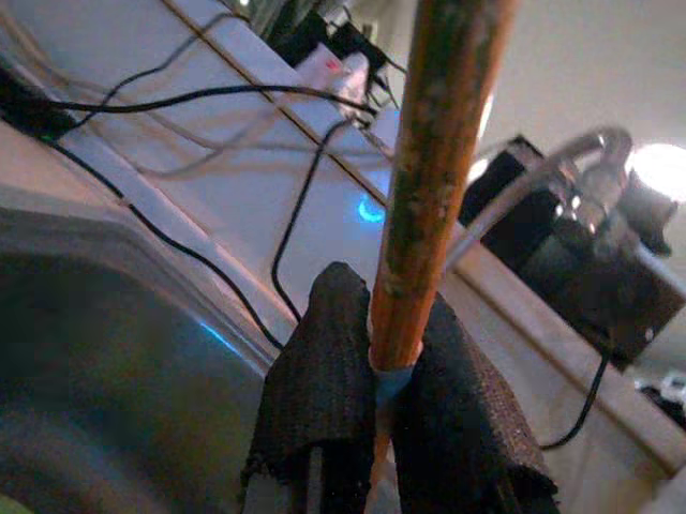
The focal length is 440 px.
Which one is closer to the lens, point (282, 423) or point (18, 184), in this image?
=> Point (282, 423).
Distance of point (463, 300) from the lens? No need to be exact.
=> 49 centimetres.
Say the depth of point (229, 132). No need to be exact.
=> 47 centimetres.
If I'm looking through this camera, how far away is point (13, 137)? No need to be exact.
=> 40 centimetres.
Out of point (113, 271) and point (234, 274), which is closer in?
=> Point (113, 271).
